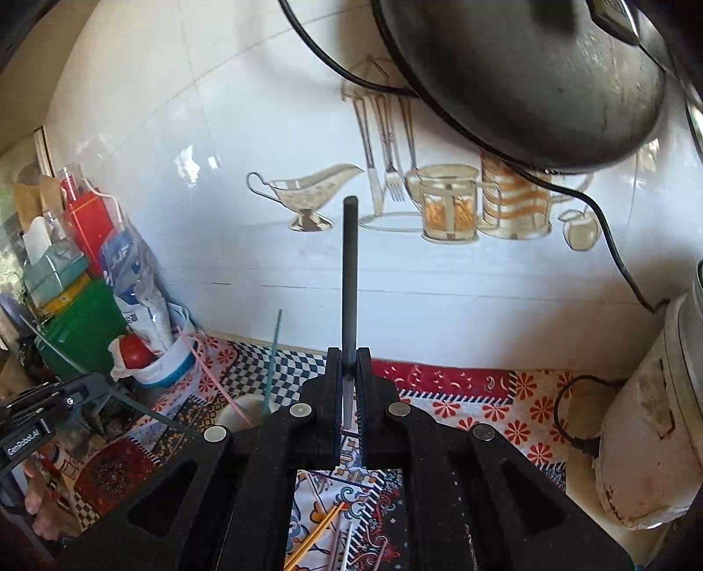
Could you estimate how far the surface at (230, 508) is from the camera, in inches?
1.9 in
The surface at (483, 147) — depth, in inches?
6.4 in
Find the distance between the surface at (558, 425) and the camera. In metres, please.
0.252 m
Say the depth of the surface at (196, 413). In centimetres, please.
41.2 cm
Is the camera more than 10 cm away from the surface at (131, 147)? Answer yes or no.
yes
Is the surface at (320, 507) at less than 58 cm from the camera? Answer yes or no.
yes
